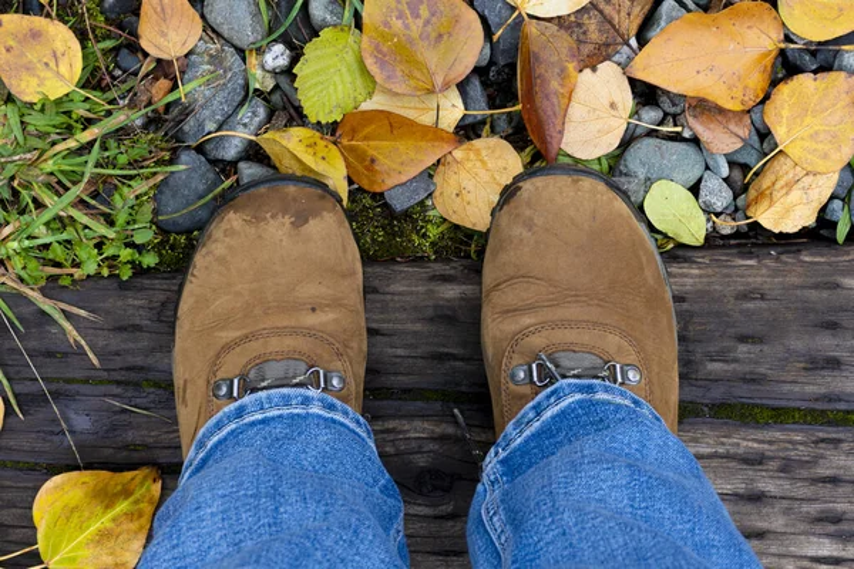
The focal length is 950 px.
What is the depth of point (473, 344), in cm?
59.1
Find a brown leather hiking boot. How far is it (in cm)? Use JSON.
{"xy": [271, 302], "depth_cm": 58.0}
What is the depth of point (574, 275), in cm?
58.0
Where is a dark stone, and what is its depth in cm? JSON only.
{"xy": [212, 90], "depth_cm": 58.0}
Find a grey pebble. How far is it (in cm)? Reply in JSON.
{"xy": [187, 194], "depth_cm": 58.3}
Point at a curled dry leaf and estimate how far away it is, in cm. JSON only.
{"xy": [545, 83], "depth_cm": 55.5}
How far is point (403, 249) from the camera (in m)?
0.591
